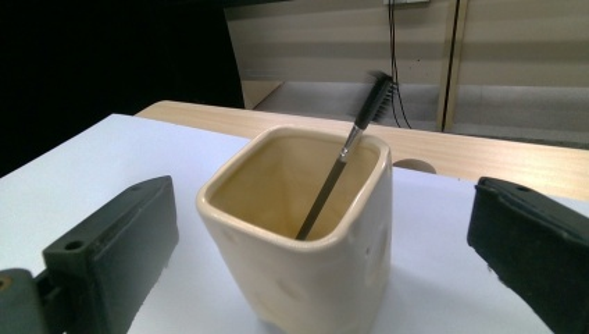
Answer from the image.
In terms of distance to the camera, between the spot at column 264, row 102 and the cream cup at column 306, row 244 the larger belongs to the spot at column 264, row 102.
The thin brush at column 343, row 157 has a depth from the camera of 17 cm.
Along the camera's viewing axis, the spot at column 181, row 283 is 24 cm out.
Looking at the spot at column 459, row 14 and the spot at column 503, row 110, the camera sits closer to the spot at column 459, row 14.
